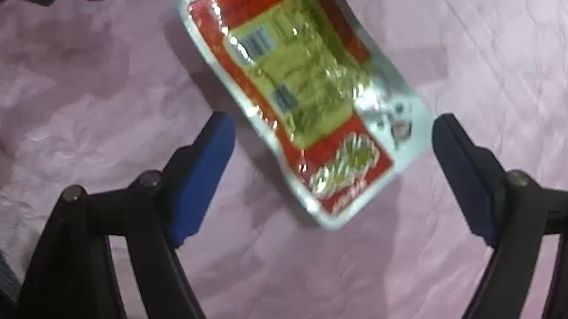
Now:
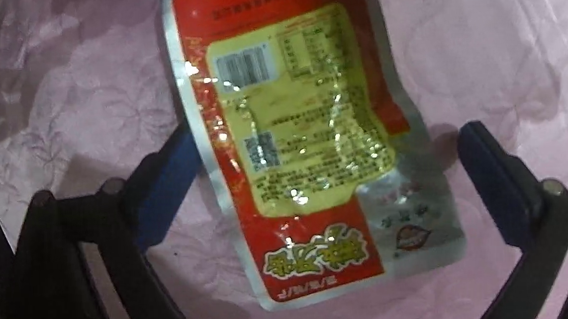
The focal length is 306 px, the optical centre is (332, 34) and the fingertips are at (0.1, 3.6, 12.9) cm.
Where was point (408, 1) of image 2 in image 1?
out of view
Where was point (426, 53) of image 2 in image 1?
[378, 17]
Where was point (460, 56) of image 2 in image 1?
[401, 19]
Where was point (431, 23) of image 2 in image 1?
out of view
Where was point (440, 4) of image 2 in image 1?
out of view
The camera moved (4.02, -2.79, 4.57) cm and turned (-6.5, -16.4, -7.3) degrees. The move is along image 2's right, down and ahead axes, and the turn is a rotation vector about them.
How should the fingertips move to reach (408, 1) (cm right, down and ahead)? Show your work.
In image 1: out of view, so can't triangulate
Depth by eye ≈ 11.3 cm
Right of the camera = (x - centre x) * depth / focal length = (408 - 332) * 11.3 / 306 = 2.8 cm
Down from the camera = (y - centre y) * depth / focal length = (1 - 34) * 11.3 / 306 = -1.2 cm
Offset = (right, down, depth) - fingertips = (2.8, -1.2, 11.3) - (0.1, 3.6, 12.9) = (2.7, -4.8, -1.6) cm
Between the fingers? no
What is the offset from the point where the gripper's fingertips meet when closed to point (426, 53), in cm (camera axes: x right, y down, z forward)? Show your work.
In image 1: (378, 17)
Lens distortion: small
Corrected for the turn = (378, 17) rotated by (6.5, 16.4, 7.3) degrees = (480, -9)
Shift in y = -9 - 53 = -62 px
Pixels from centre = -9 - 34 = -43 px
Depth = (focal length * move down - pixels from centre * move ahead) / shift = (306 * (-2.79) - (-43) * 4.57) / (-62) = (-853.74 - (-196.51)) / (-62) = -657.23 / (-62) = 10.6 cm
Right of the camera = (x - centre x) * depth / focal length = (426 - 332) * 10.6 / 306 = 3.3 cm
Down from the camera = (y - centre y) * depth / focal length = (53 - 34) * 10.6 / 306 = 0.7 cm
Offset = (right, down, depth) - fingertips = (3.3, 0.7, 10.6) - (0.1, 3.6, 12.9) = (3.2, -2.9, -2.3) cm
Between the fingers? no
